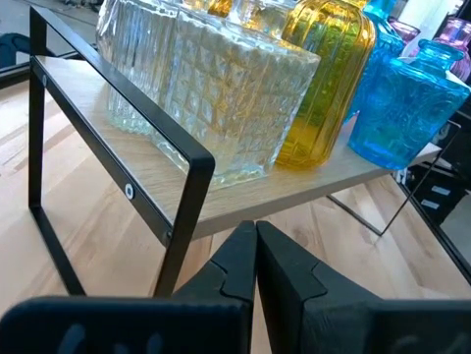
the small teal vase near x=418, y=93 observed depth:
24.0 centimetres
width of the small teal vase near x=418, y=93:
6.6 centimetres
